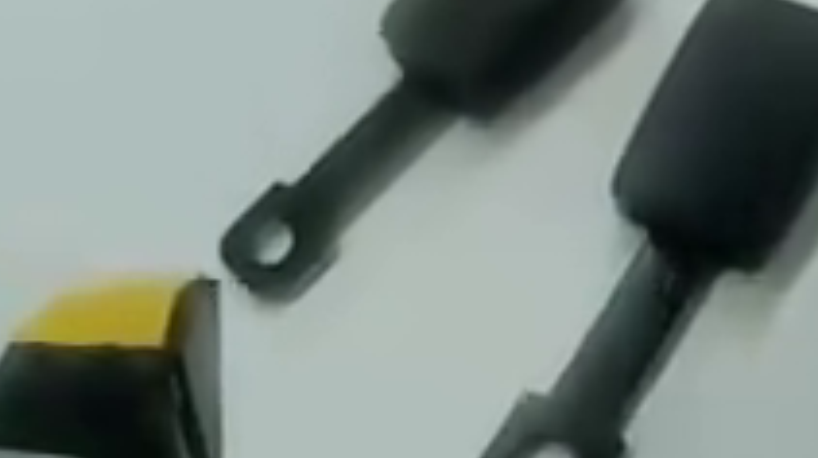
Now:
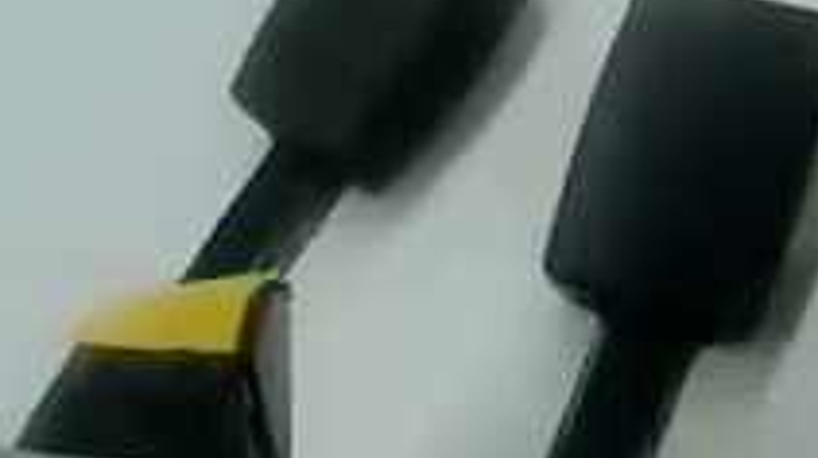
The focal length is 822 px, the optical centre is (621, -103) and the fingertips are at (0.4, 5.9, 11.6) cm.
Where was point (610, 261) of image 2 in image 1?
[662, 194]
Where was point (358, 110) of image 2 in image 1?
[480, 57]
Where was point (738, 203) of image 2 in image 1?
[770, 163]
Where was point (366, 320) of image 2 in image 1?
[462, 221]
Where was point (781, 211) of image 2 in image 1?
[803, 174]
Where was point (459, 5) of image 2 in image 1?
out of view
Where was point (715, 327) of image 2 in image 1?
[735, 256]
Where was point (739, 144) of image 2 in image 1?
[776, 117]
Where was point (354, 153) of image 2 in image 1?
[473, 90]
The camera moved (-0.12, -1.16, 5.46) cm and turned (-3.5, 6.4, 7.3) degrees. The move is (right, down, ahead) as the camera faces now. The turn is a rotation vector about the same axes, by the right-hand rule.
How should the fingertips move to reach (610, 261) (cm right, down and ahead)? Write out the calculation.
In image 1: (662, 194)
Lens distortion: too large to triangulate
Depth by eye ≈ 15.2 cm
Right of the camera ≈ -0.2 cm
Down from the camera ≈ 7.2 cm
Offset = (right, down, depth) − fingertips = (-0.2, 7.2, 15.2) − (0.4, 5.9, 11.6) = (-0.6, 1.3, 3.6) cm
Between the fingers? no
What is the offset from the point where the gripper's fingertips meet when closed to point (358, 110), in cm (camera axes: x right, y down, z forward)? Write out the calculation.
In image 1: (480, 57)
Lens distortion: too large to triangulate
Depth by eye ≈ 17.8 cm
Right of the camera ≈ -6.1 cm
Down from the camera ≈ 4.9 cm
Offset = (right, down, depth) − fingertips = (-6.1, 4.9, 17.8) − (0.4, 5.9, 11.6) = (-6.5, -1.0, 6.2) cm
Between the fingers? no
